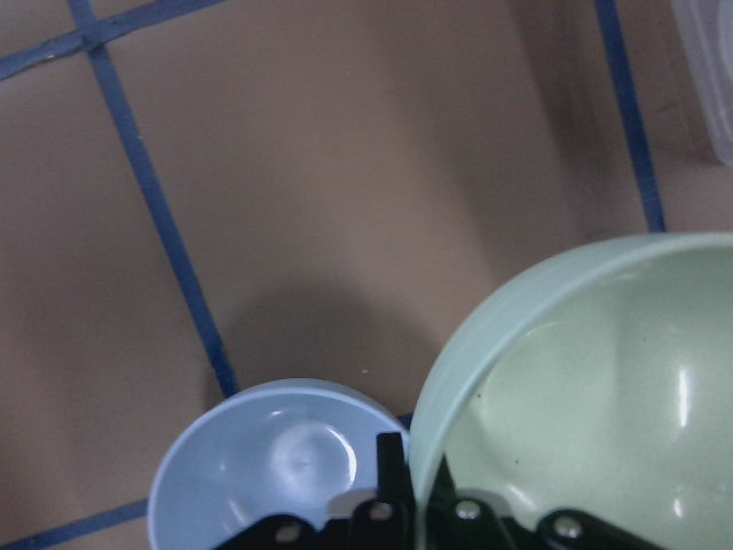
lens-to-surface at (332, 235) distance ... 28 centimeters
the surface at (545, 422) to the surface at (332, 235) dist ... 14 centimeters
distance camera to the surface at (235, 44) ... 26 centimeters
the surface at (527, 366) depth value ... 17 centimeters
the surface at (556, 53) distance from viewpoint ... 27 centimeters
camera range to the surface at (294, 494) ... 28 centimeters
